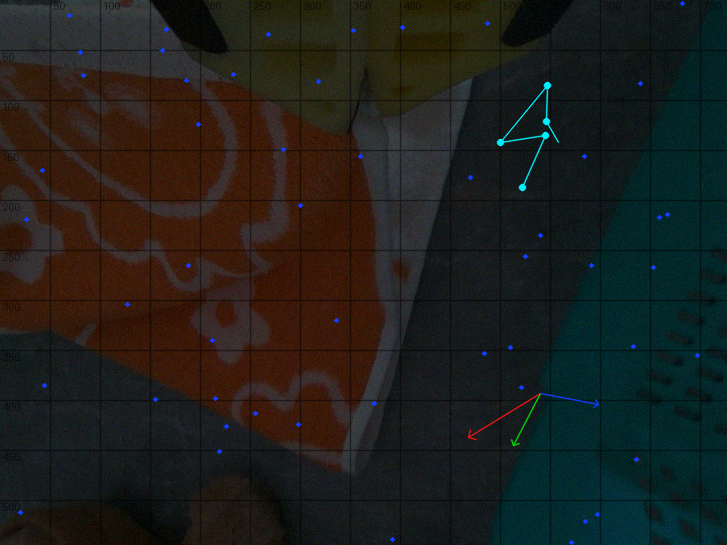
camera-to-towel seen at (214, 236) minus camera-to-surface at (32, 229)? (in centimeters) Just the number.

-4.1

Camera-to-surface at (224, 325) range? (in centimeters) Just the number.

22.6

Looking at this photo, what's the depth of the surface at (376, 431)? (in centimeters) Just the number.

21.4

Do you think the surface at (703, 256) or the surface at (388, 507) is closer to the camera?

surface at (703, 256)

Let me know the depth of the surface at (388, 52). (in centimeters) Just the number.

6.6

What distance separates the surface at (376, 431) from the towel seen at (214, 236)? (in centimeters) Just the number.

11.6

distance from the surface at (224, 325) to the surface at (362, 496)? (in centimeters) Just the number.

11.1

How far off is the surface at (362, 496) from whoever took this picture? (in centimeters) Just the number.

23.0

